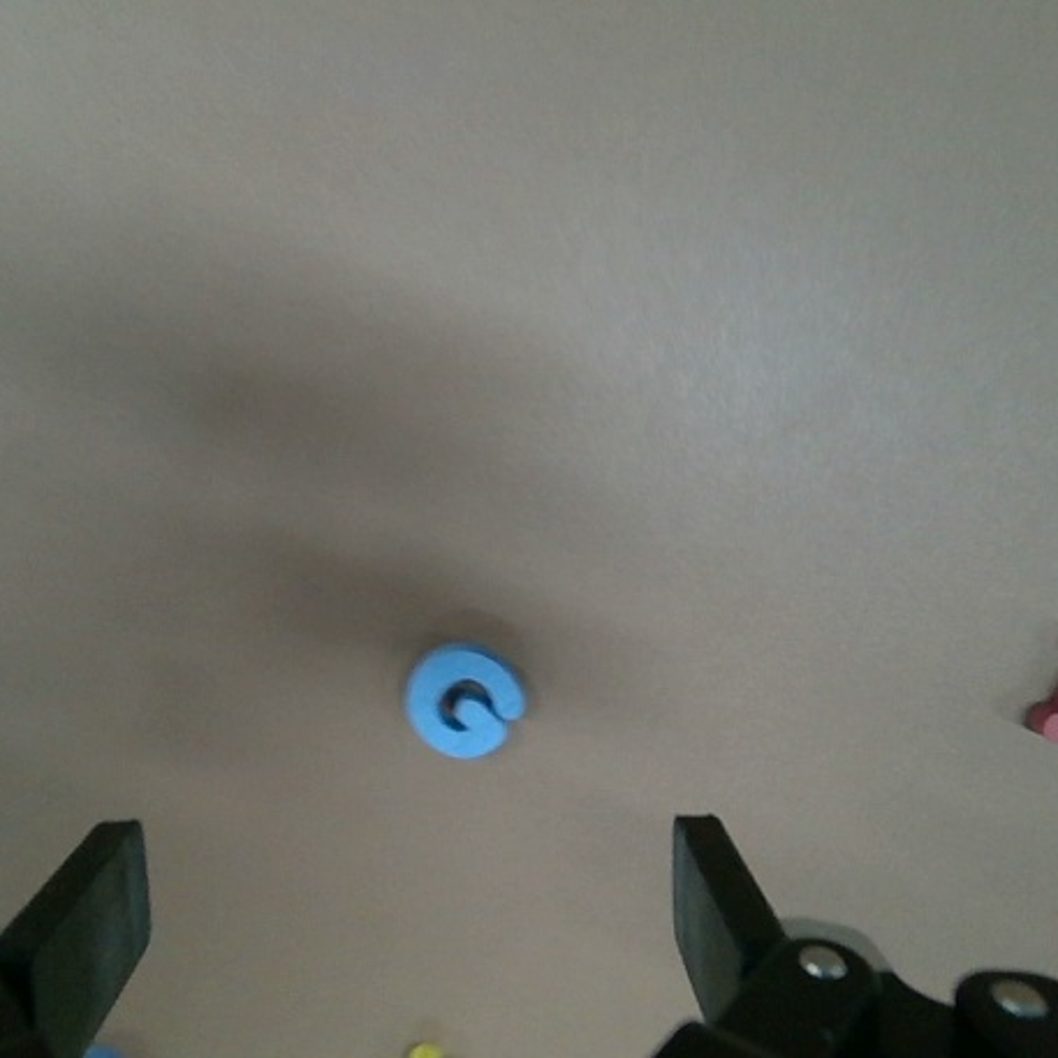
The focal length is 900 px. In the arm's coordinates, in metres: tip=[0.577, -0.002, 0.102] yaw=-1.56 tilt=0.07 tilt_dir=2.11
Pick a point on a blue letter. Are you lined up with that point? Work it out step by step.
Blue letter: at (464, 700)
Going straight down, the gripper lands at: (449, 666)
Error right in the picture ≈ 0.004 m
Error up in the picture ≈ -0.010 m
Picture right, in the arm's axes = (cos(yaw), sin(yaw)) = (cos(-1.56), sin(-1.56)) = (0.011, -1.000)
Picture up, in the arm's axes = (-sin(yaw), cos(yaw)) = (1.000, 0.011)
Move = error right * picture right + error up * picture up = 0.004 * (0.011, -1.000) + (-0.010) * (1.000, 0.011) = (-0.010, -0.004) m
Target = tip + move = (0.577, -0.002) + (-0.010, -0.004) = (0.567, -0.006) m
Length of the move = sqrt((-0.010)^2 + (-0.004)^2) = 0.011 m
Lined up (within 0.02 m)? 0.011 < 0.02, so yes
